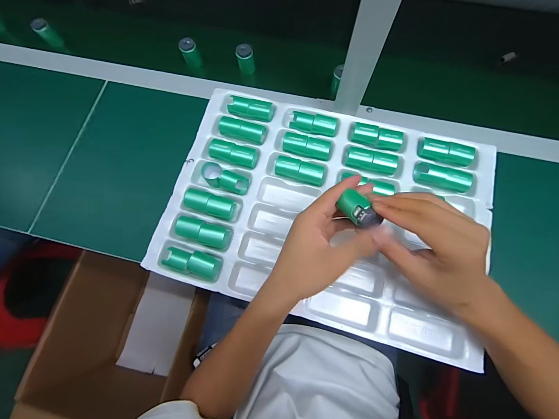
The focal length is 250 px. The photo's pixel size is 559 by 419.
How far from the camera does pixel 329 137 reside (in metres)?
0.399

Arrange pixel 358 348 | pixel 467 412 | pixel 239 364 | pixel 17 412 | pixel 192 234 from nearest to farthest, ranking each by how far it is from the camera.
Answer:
pixel 239 364, pixel 192 234, pixel 358 348, pixel 17 412, pixel 467 412

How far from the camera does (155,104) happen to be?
64.3cm

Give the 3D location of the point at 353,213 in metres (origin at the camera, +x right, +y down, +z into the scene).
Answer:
(0.078, 0.004, 0.267)

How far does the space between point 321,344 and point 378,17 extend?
452mm

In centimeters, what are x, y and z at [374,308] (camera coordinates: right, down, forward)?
(12.5, 13.0, 33.4)

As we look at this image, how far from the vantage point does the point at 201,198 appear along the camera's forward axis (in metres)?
0.365

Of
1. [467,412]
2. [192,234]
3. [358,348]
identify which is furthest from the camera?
[467,412]

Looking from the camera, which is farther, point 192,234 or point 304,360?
point 304,360

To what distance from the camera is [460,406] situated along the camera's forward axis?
0.767 meters

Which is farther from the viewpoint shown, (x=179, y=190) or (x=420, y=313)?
(x=179, y=190)

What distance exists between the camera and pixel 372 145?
0.390 meters

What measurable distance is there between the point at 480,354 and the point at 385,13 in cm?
40.0

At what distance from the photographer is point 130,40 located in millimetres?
685

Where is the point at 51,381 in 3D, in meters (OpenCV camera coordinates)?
(-0.653, 0.493, 0.723)

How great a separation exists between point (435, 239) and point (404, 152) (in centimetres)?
21.4

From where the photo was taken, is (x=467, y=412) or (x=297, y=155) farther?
(x=467, y=412)

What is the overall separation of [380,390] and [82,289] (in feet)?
2.699

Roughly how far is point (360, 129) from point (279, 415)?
1.378 ft

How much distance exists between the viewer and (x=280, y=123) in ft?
1.339

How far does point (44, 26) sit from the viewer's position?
1.537 feet

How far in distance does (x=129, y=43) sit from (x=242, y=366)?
0.819 meters

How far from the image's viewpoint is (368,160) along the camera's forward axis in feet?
1.225
